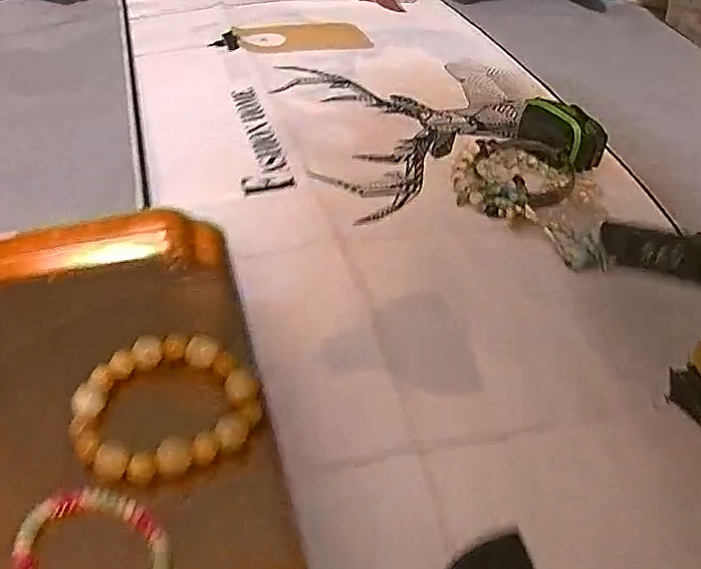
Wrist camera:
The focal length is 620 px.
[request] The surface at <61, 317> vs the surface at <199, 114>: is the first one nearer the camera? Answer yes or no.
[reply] yes
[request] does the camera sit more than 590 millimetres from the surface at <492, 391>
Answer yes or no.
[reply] no
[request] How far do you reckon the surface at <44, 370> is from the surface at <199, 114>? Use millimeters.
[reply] approx. 215 millimetres
